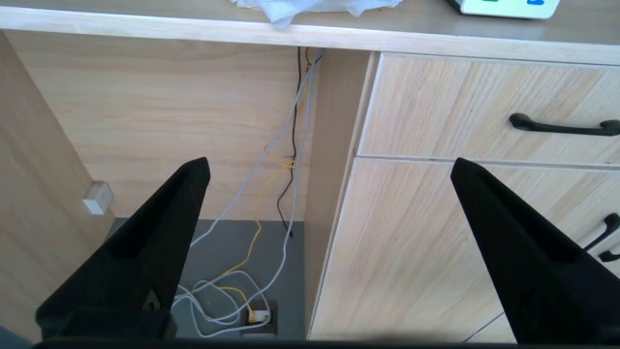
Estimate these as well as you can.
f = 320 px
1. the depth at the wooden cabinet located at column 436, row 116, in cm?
About 30 cm from the camera.
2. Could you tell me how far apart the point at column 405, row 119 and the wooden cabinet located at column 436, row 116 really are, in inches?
1 in or so.
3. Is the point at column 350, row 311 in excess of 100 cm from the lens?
nope
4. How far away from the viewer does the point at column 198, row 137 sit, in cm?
Roughly 92 cm.
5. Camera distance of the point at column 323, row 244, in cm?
Its depth is about 53 cm.
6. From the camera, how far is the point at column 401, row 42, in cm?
I'd estimate 25 cm.
